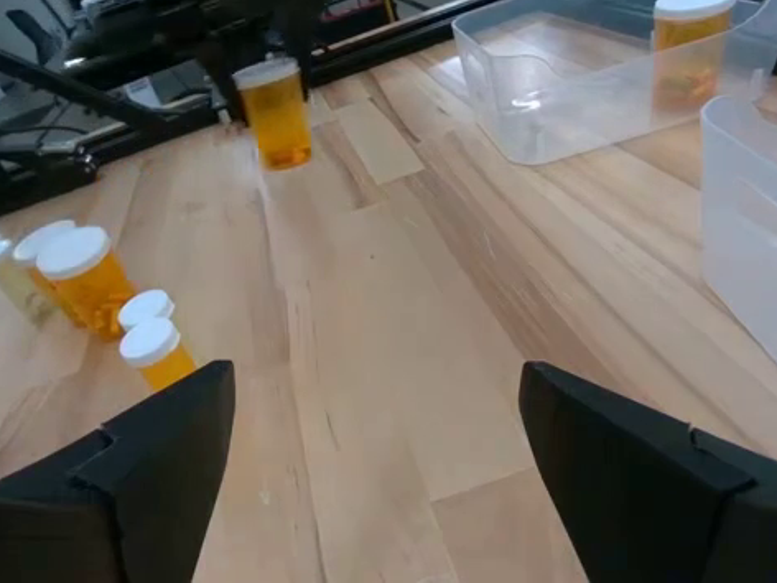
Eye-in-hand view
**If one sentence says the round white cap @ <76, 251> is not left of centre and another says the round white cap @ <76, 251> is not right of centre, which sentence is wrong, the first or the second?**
The first.

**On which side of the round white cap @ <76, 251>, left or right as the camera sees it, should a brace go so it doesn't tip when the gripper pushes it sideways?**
Left.

